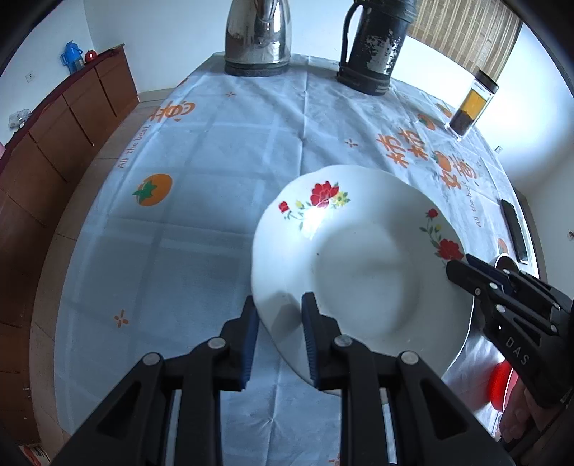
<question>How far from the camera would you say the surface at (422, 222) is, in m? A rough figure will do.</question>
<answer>approx. 0.16 meters</answer>
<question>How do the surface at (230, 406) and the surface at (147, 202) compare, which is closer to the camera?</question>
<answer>the surface at (230, 406)</answer>
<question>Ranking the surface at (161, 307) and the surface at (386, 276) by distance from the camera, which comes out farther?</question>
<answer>the surface at (161, 307)</answer>
